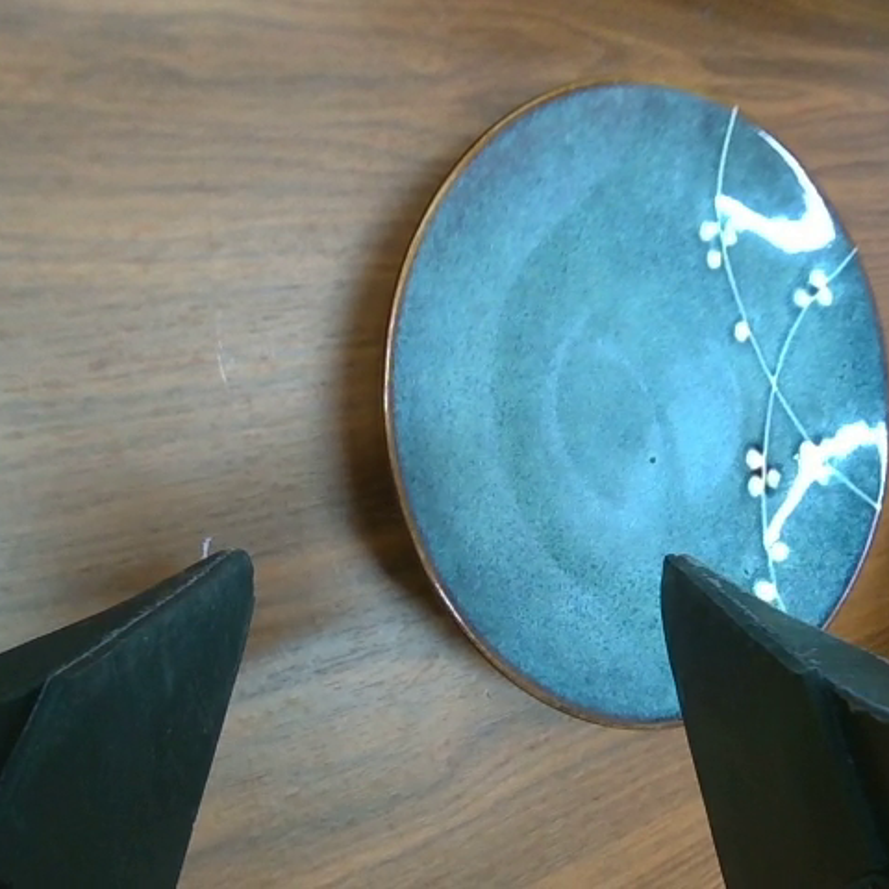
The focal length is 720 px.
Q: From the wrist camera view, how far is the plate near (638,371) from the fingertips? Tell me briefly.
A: It measures 12.7 cm.
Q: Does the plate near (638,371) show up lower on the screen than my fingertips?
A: No.
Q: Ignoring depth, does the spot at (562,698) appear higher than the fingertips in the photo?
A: No.
